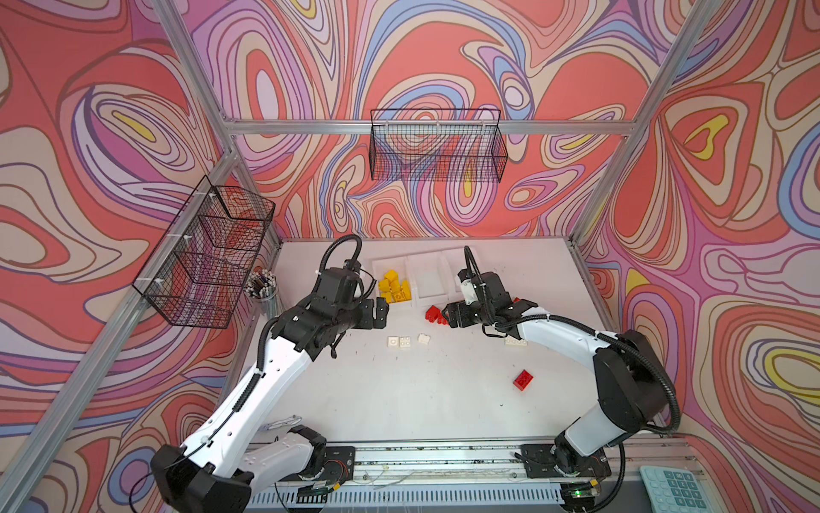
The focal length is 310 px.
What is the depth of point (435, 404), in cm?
84.9
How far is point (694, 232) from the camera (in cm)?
74.8
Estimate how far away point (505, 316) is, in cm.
66.4
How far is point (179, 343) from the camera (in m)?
0.76
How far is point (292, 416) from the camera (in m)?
0.81
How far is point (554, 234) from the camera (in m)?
1.30
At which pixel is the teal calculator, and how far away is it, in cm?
(679, 491), 69.7 cm
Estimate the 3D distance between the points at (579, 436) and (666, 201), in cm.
65.3
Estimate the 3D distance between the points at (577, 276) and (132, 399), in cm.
129.0
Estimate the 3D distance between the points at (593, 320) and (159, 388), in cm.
120.3
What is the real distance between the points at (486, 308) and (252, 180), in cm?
88.5
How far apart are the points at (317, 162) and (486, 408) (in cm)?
91.4
